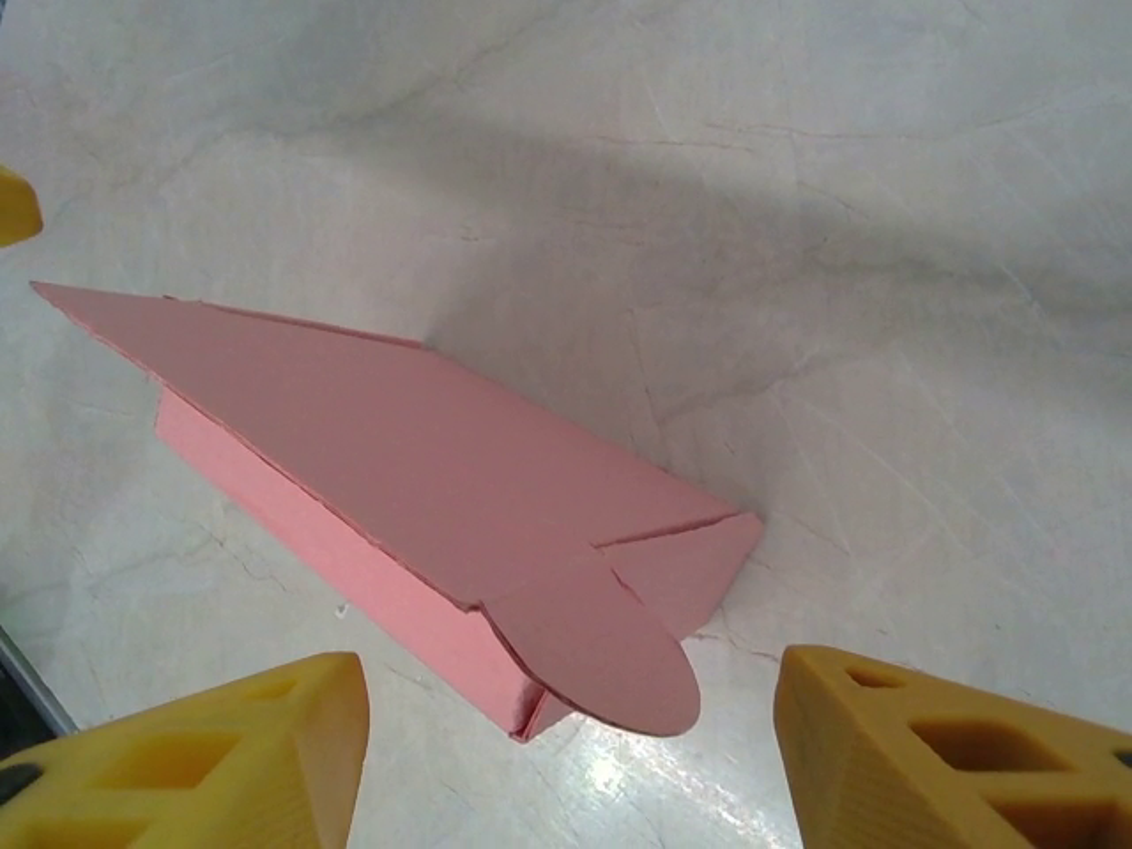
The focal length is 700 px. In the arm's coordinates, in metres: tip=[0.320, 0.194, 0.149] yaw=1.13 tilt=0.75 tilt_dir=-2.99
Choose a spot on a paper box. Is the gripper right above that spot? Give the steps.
Paper box: at (536, 561)
Spot straight below the gripper: (599, 674)
Error right in the picture: about -0.017 m
Error up in the picture: about 0.016 m
Picture right, in the arm's axes = (cos(yaw), sin(yaw)) = (cos(1.13), sin(1.13)) = (0.427, 0.904)
Picture up, in the arm's axes = (-sin(yaw), cos(yaw)) = (-0.904, 0.427)
Move = error right * picture right + error up * picture up = -0.017 * (0.427, 0.904) + 0.016 * (-0.904, 0.427) = (-0.022, -0.009) m
Target = tip + move = (0.320, 0.194) + (-0.022, -0.009) = (0.298, 0.185) m
Distance to move = sqrt((-0.022)^2 + (-0.009)^2) = 0.024 m
Lined up (within 0.02 m)? 0.024 >= 0.02, so no
